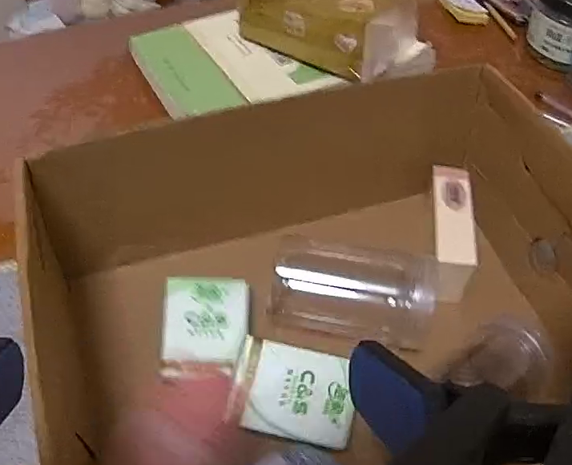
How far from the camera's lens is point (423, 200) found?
16.67 inches

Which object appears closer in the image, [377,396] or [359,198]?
[377,396]

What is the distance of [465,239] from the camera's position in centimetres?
34.9

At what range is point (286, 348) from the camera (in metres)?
0.313

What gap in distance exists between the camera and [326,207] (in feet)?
1.301

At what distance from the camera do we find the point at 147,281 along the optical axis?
363 millimetres

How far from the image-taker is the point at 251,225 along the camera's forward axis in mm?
385

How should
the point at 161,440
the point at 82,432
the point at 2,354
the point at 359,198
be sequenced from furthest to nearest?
the point at 359,198 → the point at 161,440 → the point at 82,432 → the point at 2,354

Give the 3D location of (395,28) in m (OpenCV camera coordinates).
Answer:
(0.095, -0.167, 0.472)

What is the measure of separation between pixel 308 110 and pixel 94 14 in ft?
2.317

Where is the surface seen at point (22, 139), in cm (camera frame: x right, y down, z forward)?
(-21.8, -7.7, 45.8)

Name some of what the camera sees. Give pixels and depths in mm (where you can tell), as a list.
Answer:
- green book [195,65]: 496 mm
- slim cream carton [455,225]: 356 mm
- clear plastic jar [355,301]
- gold tissue pack [323,21]: 453 mm

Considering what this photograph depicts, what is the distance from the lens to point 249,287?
0.367 m

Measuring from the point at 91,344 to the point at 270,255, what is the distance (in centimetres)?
12.6

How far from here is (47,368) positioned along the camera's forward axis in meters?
0.218

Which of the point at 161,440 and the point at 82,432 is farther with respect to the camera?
the point at 161,440

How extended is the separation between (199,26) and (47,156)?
0.303 m

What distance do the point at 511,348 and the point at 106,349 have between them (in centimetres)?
22.6
